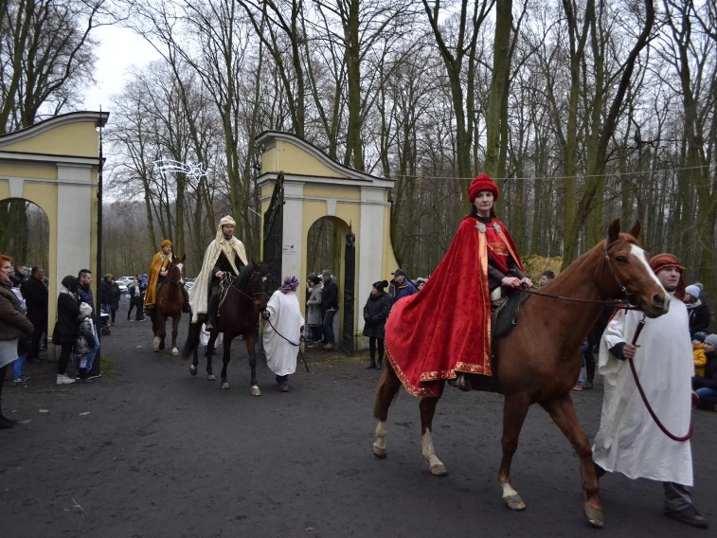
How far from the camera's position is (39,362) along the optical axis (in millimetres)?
11439

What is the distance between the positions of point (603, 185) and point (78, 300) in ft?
60.6

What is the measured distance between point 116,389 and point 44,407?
1.44m

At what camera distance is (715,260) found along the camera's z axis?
24.7 m

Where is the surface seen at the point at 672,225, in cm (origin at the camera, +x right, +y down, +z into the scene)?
(1375, -189, 2573)

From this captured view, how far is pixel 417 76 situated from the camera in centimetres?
2349

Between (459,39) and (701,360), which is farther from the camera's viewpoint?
(459,39)

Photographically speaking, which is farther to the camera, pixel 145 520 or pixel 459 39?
pixel 459 39

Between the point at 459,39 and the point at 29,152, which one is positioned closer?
the point at 29,152

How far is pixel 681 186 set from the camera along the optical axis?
19.9m

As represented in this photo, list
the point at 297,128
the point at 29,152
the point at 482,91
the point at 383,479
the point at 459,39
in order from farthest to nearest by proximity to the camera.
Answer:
the point at 482,91, the point at 297,128, the point at 459,39, the point at 29,152, the point at 383,479

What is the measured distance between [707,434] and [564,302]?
14.4 feet

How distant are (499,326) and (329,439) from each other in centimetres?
282

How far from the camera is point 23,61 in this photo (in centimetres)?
2108

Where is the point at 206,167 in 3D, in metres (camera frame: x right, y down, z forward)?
(-7.71, -5.18, 29.25)

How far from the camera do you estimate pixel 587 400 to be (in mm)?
9219

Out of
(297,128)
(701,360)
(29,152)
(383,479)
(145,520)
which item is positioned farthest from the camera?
(297,128)

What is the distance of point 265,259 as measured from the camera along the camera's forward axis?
1257 centimetres

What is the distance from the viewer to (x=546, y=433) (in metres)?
7.08

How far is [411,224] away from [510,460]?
81.9ft

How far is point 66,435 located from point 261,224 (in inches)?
291

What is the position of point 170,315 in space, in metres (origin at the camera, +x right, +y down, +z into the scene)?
(-4.41, 1.10, 13.42)

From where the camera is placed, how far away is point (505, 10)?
1275cm
